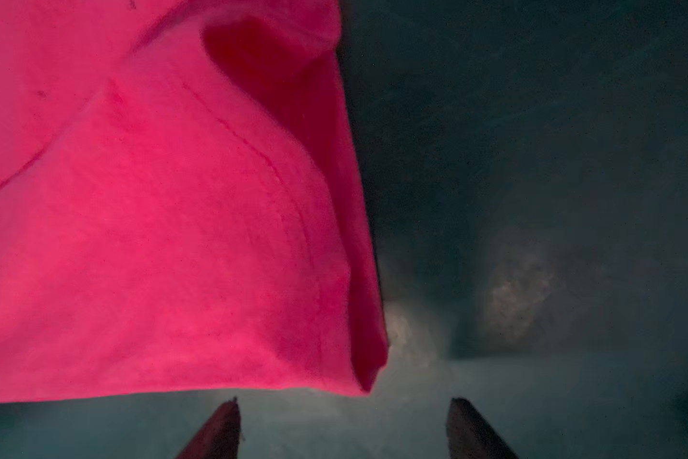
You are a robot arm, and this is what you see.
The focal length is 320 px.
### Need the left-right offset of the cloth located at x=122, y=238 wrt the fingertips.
2.9 inches left

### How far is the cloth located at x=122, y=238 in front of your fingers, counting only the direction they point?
1.6 inches

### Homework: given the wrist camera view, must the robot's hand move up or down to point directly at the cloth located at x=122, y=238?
up

